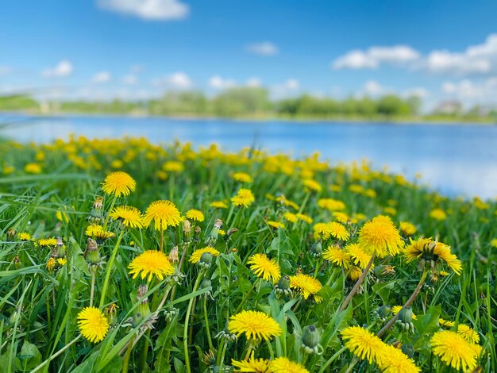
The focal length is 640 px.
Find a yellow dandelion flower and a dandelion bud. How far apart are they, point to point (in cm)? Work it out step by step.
Yellow dandelion flower: at (432, 253), depth ≈ 55.4 cm
Dandelion bud: at (142, 305), depth ≈ 52.7 cm
Gap across the image ≈ 25.1 cm
Depth gap = 55.4 - 52.7 = 2.7 cm
Straight-line distance = √(gap across the image² + depth gap²) = √(25.1² + 2.7²) = 25.2 cm
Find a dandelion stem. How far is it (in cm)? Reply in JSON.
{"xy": [109, 270], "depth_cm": 55.8}
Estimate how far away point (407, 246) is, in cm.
58.3
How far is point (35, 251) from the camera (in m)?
0.669
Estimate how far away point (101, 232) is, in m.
0.606
